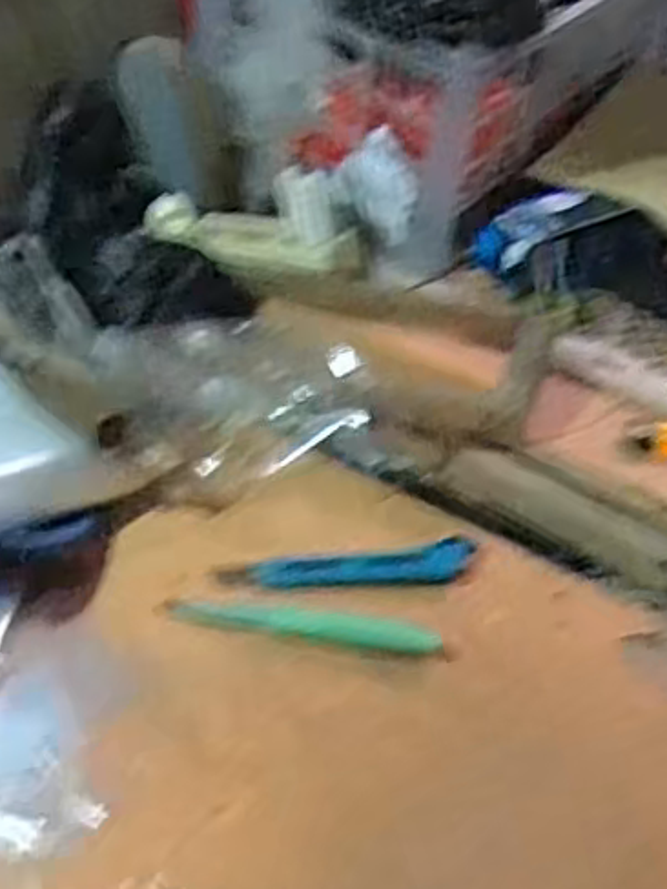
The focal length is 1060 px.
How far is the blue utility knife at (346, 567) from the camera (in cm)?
69.3
